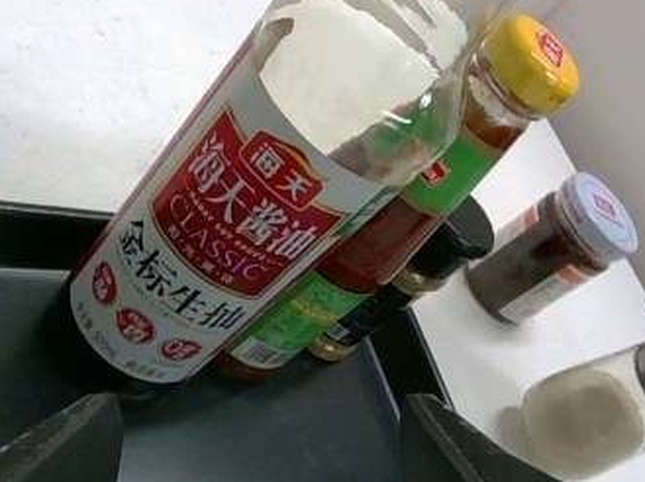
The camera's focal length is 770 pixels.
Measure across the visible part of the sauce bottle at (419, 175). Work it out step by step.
True span ≈ 18.8 cm
Opposite edges: (226, 372), (555, 39)
Span in the image = √((555 - 226)² + (372 - 39)²) = 468 px
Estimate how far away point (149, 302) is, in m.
0.257
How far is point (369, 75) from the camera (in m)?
0.199
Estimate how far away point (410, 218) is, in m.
0.275
